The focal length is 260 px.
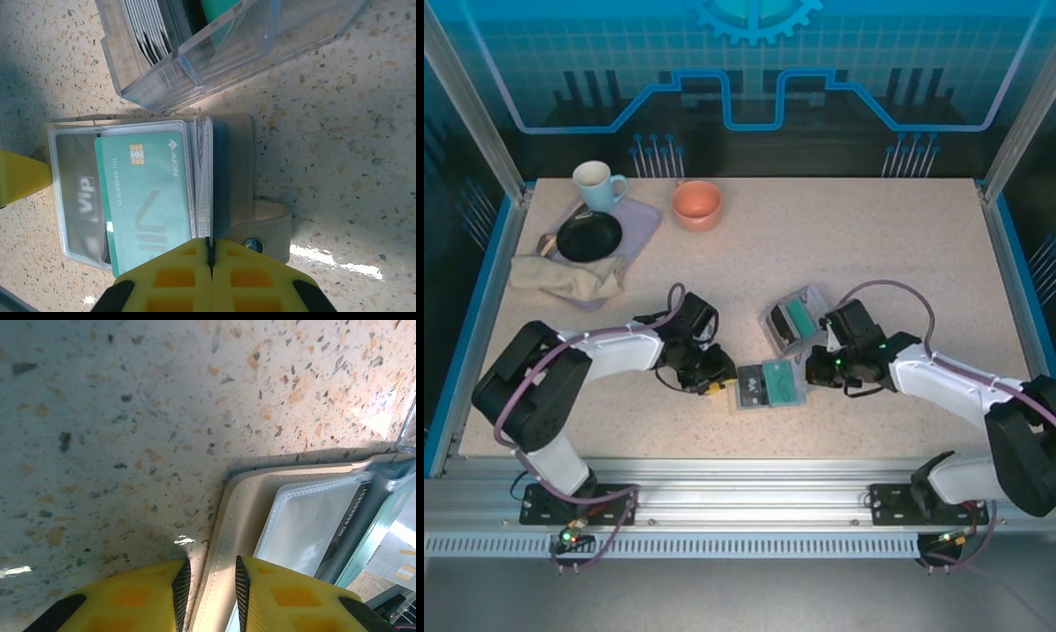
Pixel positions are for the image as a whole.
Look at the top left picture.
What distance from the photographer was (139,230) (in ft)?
0.464

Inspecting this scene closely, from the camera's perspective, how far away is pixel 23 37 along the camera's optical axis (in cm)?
19.0

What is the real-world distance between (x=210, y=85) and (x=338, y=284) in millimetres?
107

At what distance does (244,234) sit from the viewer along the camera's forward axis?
0.342 feet

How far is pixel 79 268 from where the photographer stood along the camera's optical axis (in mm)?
201

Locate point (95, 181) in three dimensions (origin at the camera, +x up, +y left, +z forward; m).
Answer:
(-0.014, 0.071, 0.159)

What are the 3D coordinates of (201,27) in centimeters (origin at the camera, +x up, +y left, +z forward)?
(4.5, 0.2, 8.7)

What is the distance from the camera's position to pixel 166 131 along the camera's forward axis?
0.126 metres

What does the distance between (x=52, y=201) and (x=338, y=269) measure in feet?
0.677

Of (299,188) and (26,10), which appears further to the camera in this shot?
(26,10)

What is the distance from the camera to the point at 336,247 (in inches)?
4.37

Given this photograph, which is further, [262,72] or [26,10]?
[26,10]

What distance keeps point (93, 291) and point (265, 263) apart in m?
0.180

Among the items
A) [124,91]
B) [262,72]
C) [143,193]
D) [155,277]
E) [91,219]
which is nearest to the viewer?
[155,277]

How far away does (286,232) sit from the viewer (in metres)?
0.110

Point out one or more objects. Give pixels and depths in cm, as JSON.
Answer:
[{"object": "teal-green plastic credit card", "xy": [146, 201], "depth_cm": 13.6}, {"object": "grey card marked VIP", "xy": [81, 201], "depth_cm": 16.9}]

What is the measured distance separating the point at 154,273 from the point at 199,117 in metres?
0.080

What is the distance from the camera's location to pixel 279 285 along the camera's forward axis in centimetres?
6.0
